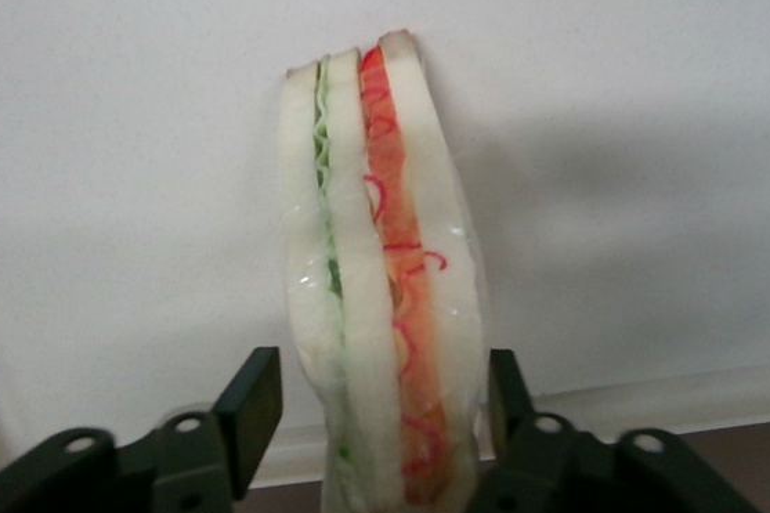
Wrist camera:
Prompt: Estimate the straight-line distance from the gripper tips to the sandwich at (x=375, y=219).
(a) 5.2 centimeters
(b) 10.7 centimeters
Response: (a)

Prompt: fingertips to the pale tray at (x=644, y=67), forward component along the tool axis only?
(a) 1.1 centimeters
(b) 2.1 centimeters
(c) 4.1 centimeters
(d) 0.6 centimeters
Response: (c)

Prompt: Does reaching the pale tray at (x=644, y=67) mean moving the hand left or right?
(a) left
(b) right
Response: (b)

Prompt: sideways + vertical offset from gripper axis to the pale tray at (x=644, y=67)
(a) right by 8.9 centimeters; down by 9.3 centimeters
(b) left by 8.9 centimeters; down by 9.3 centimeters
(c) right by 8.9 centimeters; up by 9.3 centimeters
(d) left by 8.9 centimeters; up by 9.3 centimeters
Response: (c)

